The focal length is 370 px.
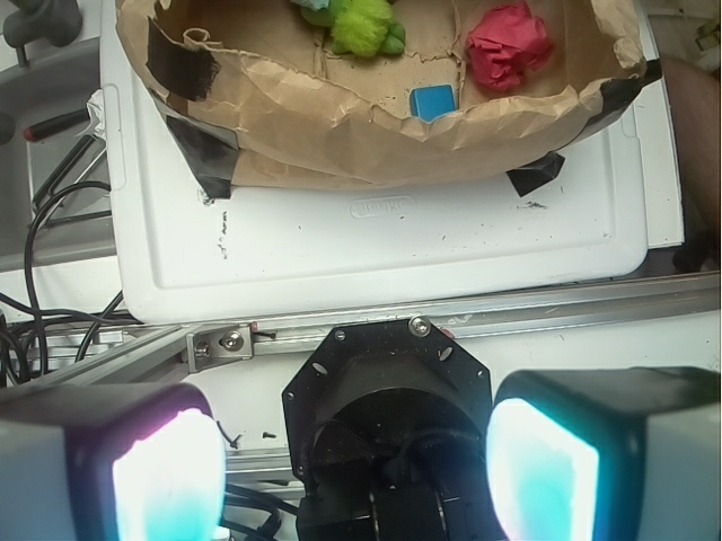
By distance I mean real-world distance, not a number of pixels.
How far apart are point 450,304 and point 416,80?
0.562ft

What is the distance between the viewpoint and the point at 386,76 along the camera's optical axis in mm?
274

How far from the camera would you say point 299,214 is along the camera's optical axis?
287 mm

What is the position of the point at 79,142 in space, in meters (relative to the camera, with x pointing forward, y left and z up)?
(0.305, 0.228, 0.115)

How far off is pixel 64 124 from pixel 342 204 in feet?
0.843

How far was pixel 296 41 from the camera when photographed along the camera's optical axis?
274 millimetres

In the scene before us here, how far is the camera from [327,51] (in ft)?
0.900

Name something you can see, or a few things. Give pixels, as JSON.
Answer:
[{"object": "paper bag", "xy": [339, 134]}]

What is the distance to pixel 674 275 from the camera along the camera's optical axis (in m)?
0.283

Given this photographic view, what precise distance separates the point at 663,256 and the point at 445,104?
0.217m

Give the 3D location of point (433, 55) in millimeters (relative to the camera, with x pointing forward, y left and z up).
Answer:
(273, -69, 166)

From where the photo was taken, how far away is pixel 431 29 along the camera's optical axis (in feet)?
0.898

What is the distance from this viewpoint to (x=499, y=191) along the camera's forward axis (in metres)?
0.284

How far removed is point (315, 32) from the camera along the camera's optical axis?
27.4cm
